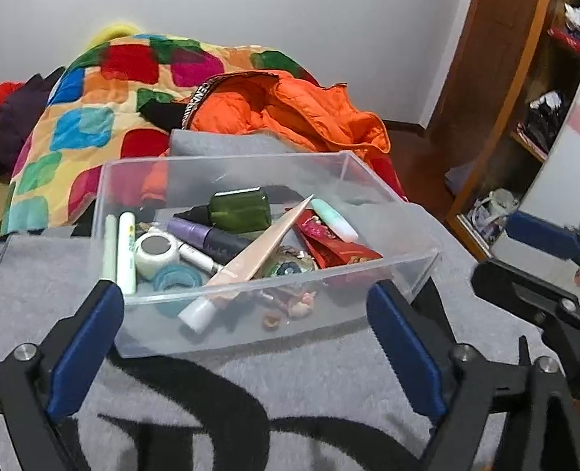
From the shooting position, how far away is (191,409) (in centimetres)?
18.5

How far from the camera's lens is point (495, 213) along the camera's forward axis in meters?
1.403

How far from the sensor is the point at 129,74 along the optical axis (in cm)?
64.5

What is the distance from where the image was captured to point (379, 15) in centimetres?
167.4

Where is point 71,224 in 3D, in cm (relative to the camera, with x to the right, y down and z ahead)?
(-29.9, -0.8, 38.3)

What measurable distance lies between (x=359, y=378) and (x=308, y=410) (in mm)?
49

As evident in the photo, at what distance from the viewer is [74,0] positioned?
100.9 centimetres

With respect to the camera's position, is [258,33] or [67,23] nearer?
[67,23]

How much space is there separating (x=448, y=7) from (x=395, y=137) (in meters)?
1.103

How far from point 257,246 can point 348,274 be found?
8.1cm

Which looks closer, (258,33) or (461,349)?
(461,349)

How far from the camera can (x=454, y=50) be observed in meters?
1.960

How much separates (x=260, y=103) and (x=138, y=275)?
0.407 m

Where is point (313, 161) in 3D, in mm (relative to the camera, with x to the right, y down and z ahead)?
(25, -77, 340)

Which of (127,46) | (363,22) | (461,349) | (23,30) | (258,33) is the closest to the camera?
(461,349)

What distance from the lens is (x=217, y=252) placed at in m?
0.279

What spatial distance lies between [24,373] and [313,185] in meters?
0.332

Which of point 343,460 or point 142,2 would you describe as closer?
point 343,460

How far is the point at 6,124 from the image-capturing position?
0.564 meters

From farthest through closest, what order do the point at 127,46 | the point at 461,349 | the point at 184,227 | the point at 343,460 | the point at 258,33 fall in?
the point at 258,33 > the point at 127,46 > the point at 184,227 > the point at 343,460 > the point at 461,349

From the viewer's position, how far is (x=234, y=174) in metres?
0.314

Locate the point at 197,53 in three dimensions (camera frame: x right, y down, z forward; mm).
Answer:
(-239, -480, 755)

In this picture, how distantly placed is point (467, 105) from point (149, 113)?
2.178 m
